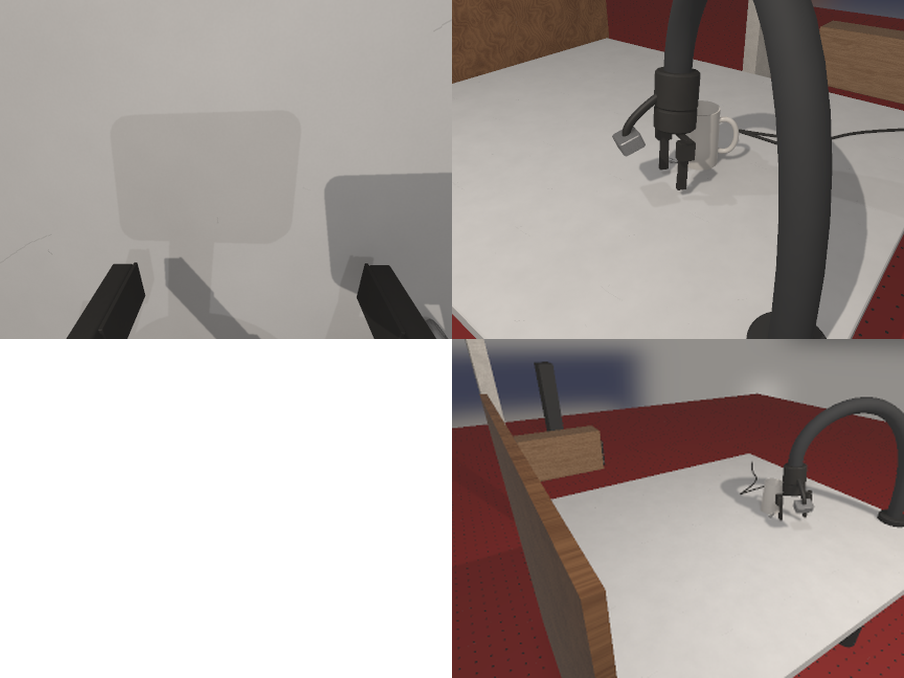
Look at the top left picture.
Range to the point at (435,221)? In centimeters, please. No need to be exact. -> 8cm
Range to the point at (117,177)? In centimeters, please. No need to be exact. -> 10cm
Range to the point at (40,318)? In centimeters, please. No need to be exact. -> 14cm
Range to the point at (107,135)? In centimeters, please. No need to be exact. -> 10cm
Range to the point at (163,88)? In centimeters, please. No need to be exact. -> 9cm
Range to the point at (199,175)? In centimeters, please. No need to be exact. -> 9cm
